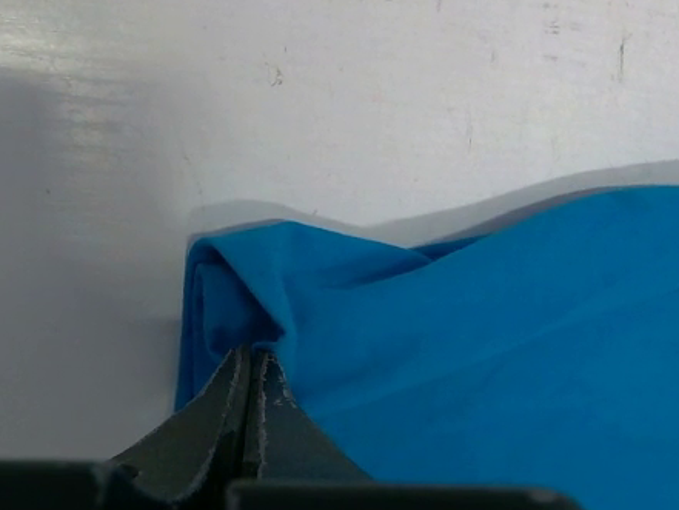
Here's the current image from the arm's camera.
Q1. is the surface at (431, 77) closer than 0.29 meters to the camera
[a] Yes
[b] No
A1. a

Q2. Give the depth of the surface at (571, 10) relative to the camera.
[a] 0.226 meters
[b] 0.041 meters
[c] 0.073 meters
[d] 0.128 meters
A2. a

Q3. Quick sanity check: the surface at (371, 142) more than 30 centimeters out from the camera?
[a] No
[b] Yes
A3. a

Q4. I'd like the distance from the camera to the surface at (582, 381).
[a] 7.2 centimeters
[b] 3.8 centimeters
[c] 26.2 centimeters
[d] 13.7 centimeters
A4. c

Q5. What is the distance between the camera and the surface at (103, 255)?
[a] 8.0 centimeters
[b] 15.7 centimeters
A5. b

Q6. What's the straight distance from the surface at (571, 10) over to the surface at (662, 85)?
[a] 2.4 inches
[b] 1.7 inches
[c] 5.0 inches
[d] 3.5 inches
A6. a

